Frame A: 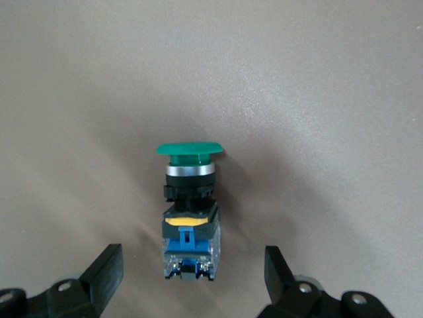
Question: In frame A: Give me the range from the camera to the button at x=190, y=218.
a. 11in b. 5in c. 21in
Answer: b

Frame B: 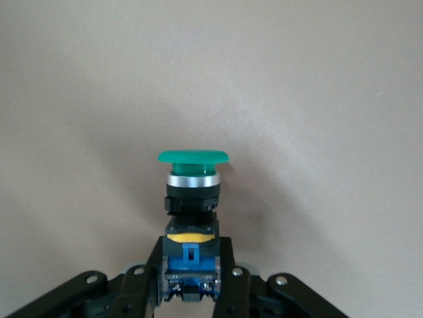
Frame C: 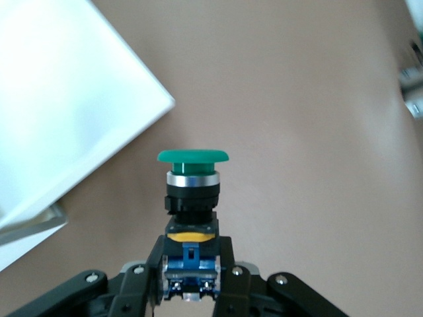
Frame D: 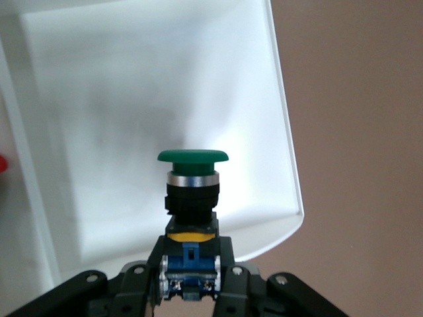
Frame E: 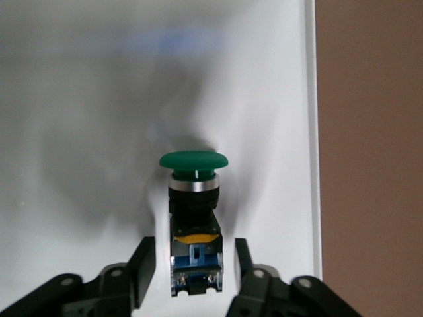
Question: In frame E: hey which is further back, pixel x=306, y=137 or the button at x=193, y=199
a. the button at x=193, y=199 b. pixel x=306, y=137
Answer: b

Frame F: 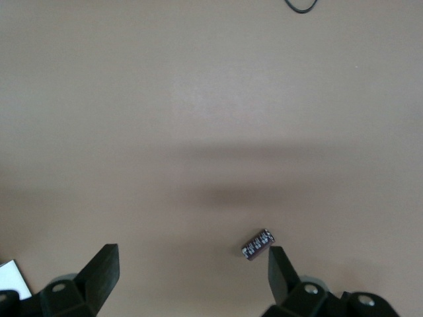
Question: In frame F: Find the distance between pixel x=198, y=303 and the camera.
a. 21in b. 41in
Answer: a

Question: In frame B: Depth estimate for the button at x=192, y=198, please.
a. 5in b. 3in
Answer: a

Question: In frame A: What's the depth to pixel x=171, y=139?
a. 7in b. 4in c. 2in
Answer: a

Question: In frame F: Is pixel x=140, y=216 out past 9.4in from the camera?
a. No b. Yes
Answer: b

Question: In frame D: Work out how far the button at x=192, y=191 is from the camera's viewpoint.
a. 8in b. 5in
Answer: b

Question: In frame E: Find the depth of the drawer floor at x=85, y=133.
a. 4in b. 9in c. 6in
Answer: c

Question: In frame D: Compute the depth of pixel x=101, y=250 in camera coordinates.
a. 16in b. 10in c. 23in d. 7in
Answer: b

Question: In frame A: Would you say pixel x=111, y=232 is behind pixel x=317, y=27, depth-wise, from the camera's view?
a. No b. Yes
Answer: b

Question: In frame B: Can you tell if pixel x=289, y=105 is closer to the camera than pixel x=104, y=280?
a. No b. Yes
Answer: a

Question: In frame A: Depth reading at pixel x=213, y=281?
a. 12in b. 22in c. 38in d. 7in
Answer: d

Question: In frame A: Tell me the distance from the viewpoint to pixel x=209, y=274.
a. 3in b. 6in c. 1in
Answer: b

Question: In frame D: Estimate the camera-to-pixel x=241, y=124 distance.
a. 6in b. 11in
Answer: b

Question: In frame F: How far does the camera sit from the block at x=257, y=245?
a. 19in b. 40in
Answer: a

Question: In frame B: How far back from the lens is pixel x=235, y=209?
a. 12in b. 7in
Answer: b

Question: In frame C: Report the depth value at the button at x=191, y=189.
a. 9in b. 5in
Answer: b

